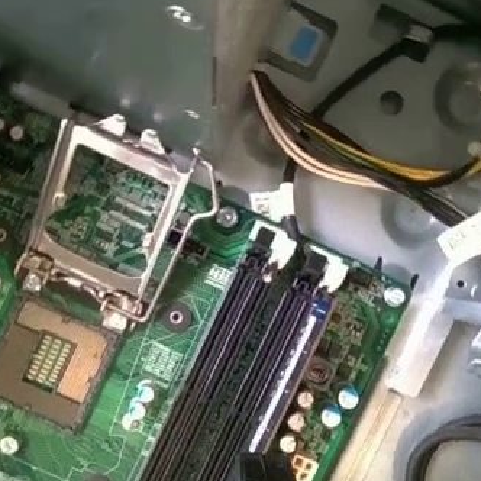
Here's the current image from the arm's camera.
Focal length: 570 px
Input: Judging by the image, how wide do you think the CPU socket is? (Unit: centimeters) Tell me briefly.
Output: Looks like 4.1 cm.
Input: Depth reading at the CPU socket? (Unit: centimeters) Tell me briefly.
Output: The camera is 22.3 cm from the CPU socket.
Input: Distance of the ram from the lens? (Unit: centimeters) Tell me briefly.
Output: The ram sits about 20.4 cm away.
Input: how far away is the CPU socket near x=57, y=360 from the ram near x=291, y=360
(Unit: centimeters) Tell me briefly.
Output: Close to 9.1 cm.
